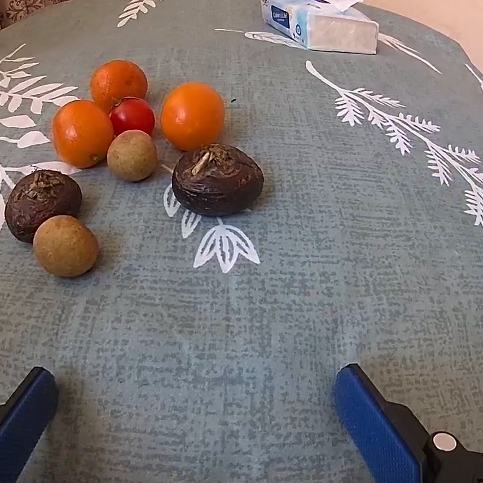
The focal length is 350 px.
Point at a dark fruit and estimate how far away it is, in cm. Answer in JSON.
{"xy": [216, 180], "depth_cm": 14.4}
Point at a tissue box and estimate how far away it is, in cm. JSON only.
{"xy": [301, 14], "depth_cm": 25.8}
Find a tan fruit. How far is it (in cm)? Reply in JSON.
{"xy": [65, 246], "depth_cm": 12.7}
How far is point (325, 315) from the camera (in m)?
0.124
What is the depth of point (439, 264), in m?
0.135
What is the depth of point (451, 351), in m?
0.110
